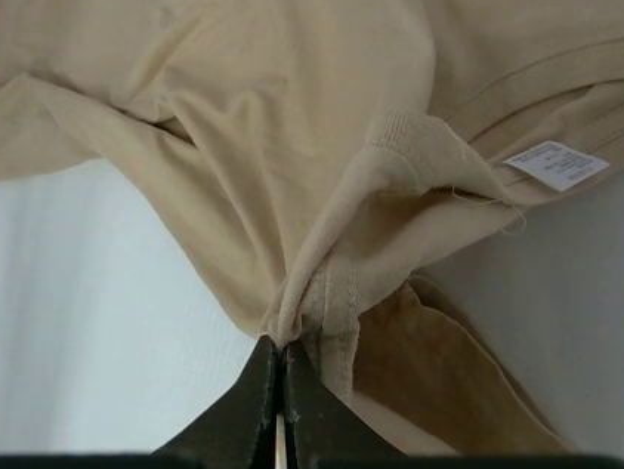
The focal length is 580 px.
**If you measured straight from pixel <141, 345> to the tan t-shirt at pixel <247, 79> with a ruler, what would you get, in centimetres?**
19.4 centimeters

**Is it the tan t-shirt at pixel <247, 79> or pixel <31, 290> that's farther from the camera?**
pixel <31, 290>

**What's the distance to pixel <463, 207> from the camera position, in centimetres?**
19.3 centimeters

